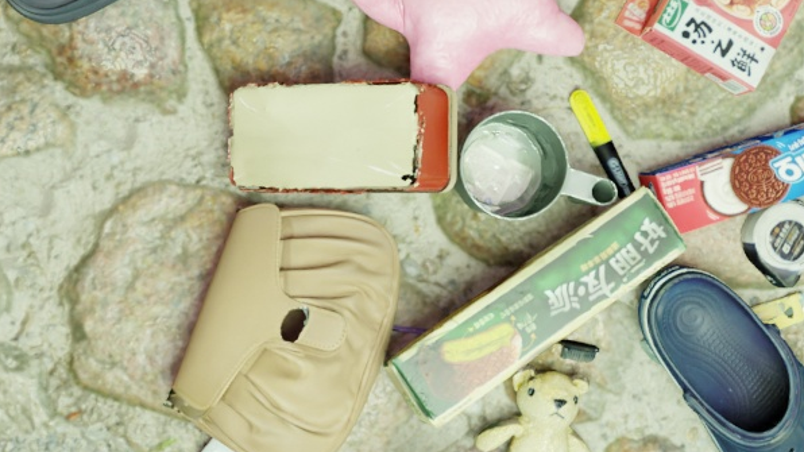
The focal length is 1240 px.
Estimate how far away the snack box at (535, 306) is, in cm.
96.7
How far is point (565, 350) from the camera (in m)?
1.02
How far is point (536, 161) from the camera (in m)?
0.95
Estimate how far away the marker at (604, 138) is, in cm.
104.3
